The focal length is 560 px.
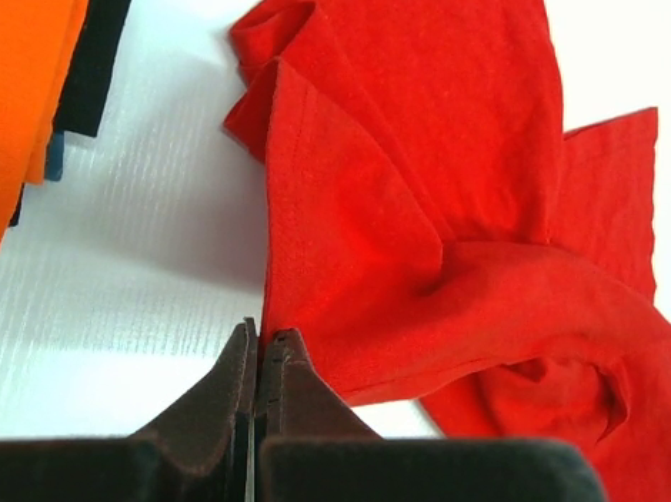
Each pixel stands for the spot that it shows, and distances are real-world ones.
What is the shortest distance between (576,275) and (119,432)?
279 millimetres

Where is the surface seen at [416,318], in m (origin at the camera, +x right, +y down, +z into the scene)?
(0.039, 0.033, 0.277)

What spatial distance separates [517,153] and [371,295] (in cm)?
13.8

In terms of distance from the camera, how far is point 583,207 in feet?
1.281

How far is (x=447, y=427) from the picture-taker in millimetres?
334

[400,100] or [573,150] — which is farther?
[573,150]

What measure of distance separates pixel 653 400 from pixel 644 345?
0.041 meters

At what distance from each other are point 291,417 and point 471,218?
25.9 cm

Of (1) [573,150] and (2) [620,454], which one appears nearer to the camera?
(1) [573,150]

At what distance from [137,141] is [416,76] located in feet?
0.481

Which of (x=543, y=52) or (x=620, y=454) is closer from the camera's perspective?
(x=543, y=52)

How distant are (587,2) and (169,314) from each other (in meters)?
0.323

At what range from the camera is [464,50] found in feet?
1.002

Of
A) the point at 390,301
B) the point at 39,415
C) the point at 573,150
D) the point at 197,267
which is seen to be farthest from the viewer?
the point at 573,150

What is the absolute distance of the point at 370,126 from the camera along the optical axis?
26.7 centimetres

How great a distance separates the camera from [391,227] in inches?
10.57

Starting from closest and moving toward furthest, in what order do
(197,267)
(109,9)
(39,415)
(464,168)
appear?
(109,9)
(39,415)
(197,267)
(464,168)

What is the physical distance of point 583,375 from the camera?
40.2cm

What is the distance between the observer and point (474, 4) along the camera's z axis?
305mm

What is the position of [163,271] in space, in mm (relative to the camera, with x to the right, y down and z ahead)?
(-71, 8, 225)

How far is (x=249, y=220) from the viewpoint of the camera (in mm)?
245

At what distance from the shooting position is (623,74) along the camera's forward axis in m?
0.400

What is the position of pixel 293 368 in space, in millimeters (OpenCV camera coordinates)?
(-8, 23, 110)
